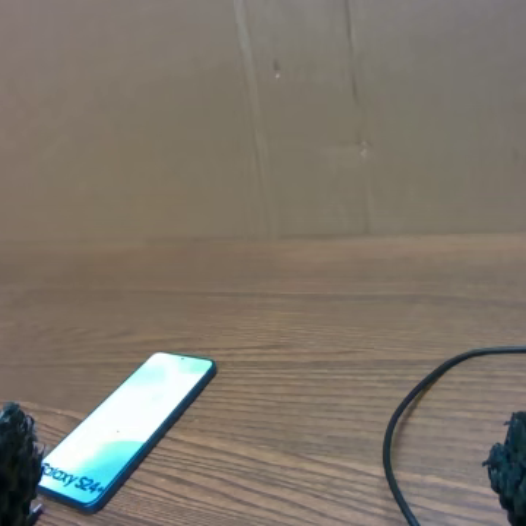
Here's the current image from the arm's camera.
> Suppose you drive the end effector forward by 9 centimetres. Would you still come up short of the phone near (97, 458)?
yes
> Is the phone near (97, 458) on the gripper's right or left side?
Left, judging by the image.
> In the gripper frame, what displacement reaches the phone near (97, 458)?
Move 13.4 centimetres left, 20.7 centimetres down and 18.4 centimetres forward.
